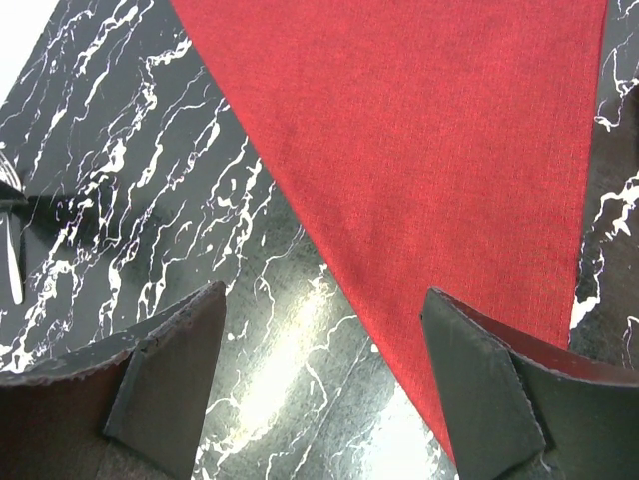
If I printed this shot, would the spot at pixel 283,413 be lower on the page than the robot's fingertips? Yes.
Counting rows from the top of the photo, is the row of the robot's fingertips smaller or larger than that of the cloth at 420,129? Larger.
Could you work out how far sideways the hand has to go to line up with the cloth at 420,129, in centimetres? Right by 9 cm.
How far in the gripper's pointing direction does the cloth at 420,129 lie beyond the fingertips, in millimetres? 214 mm.
